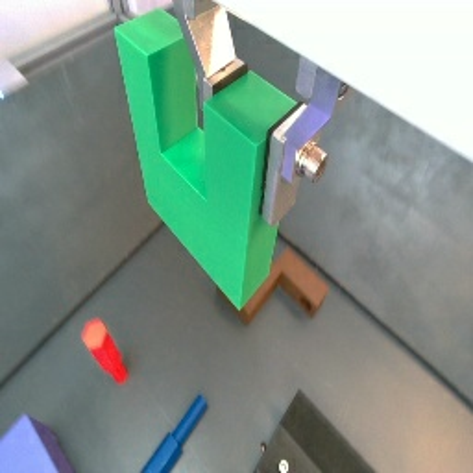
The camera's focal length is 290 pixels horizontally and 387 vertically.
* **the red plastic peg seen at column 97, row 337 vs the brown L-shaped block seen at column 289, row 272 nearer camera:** The red plastic peg
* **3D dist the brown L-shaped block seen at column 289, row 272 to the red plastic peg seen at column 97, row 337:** 0.248 m
